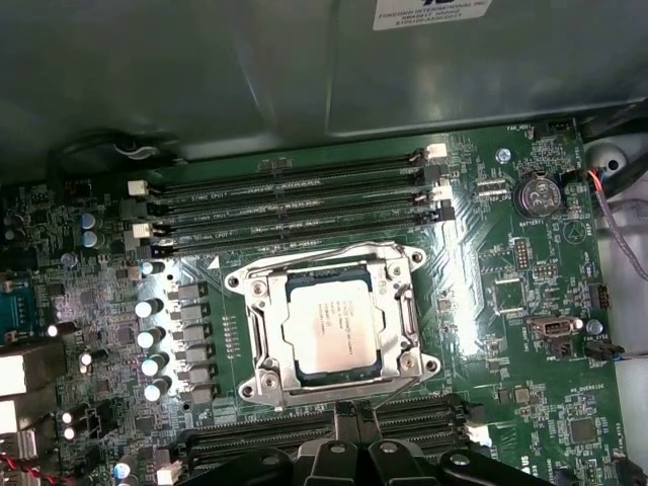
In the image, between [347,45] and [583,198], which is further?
[583,198]

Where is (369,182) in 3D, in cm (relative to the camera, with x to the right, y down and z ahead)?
(2.3, -3.3, 20.2)

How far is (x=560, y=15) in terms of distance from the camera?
0.112 meters

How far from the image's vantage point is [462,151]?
0.207 metres

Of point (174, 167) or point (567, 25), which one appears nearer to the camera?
point (567, 25)

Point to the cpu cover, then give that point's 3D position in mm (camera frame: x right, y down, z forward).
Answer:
(404, 322), at (40, 37, 199)

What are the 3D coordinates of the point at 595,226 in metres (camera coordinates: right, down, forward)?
(0.153, -0.012, 0.223)

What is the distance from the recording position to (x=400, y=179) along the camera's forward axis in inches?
7.98

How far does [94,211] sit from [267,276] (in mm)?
95

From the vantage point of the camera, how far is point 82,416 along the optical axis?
19.4cm

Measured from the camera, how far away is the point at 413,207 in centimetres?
20.2

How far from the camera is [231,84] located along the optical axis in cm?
13.4

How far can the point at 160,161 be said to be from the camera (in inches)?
7.86

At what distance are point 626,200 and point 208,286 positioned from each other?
0.769ft

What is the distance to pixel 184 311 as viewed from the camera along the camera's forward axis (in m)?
0.196

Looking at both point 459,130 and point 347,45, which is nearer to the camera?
point 347,45

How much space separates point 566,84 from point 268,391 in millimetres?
195

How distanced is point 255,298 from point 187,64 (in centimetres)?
11.3
